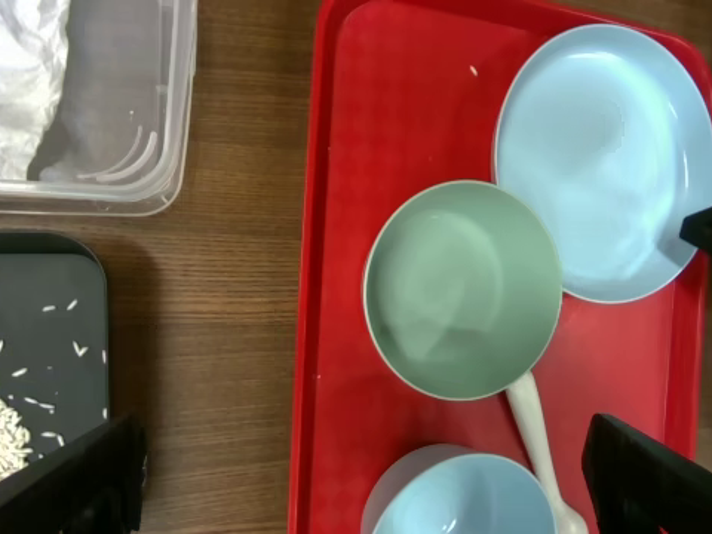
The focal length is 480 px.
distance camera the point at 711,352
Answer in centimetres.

36.8 centimetres

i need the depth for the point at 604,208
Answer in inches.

13.1 inches

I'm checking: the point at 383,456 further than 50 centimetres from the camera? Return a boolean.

False

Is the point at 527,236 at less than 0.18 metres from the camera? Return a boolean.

False

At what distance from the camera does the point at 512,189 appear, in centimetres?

31.2 centimetres

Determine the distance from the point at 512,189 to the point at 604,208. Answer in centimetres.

7.6 centimetres

